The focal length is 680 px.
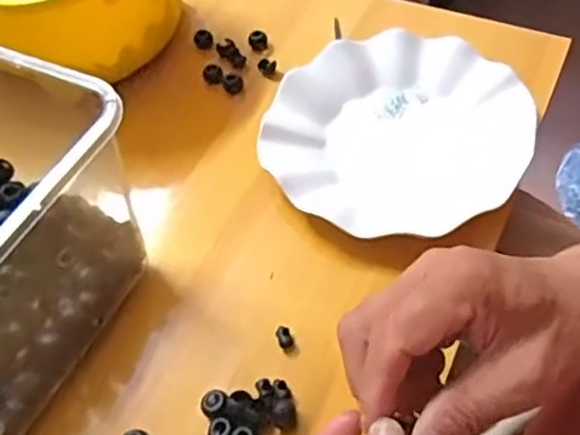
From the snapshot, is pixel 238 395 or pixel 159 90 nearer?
pixel 238 395

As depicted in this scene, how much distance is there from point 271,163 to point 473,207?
139 millimetres

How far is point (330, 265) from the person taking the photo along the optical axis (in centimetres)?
43.1

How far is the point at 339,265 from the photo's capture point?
43.0 cm

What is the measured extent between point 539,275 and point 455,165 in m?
0.180

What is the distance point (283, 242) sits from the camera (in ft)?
1.459

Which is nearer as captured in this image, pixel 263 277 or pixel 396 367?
pixel 396 367

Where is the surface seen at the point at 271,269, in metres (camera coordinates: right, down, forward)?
(-0.011, 0.033, 0.438)

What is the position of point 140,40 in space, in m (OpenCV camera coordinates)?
(-0.113, -0.135, 0.529)

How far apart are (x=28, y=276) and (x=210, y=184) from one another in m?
0.130

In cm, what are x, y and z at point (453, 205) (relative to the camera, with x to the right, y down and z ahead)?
(10.9, -0.8, 44.3)

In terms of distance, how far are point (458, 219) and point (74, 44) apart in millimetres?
305

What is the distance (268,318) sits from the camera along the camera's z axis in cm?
41.9

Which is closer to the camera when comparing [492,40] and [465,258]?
[465,258]

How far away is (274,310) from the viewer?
42.1cm

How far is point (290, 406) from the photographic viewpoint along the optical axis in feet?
1.261

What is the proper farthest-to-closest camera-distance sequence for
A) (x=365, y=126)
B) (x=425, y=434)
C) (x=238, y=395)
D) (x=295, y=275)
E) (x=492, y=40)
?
1. (x=492, y=40)
2. (x=365, y=126)
3. (x=295, y=275)
4. (x=238, y=395)
5. (x=425, y=434)

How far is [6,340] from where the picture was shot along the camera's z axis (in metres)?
0.399

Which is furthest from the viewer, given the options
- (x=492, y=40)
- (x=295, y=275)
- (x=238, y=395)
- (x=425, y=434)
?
(x=492, y=40)

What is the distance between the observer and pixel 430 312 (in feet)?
0.896

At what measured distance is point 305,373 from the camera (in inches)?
15.64

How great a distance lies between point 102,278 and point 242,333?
0.285 feet

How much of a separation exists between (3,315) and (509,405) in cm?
28.3
